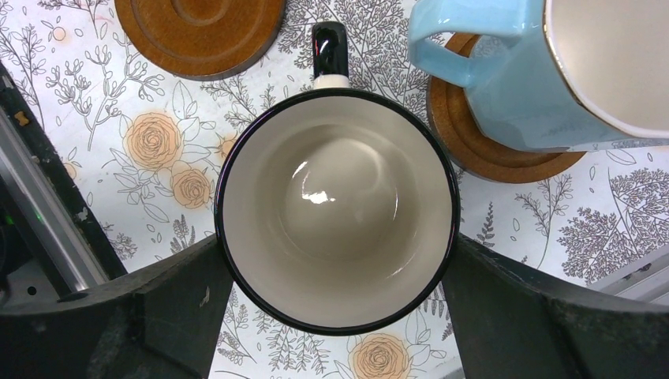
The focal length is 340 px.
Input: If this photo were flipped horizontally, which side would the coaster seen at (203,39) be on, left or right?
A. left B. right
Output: B. right
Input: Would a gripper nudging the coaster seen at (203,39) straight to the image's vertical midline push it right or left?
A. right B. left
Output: A. right
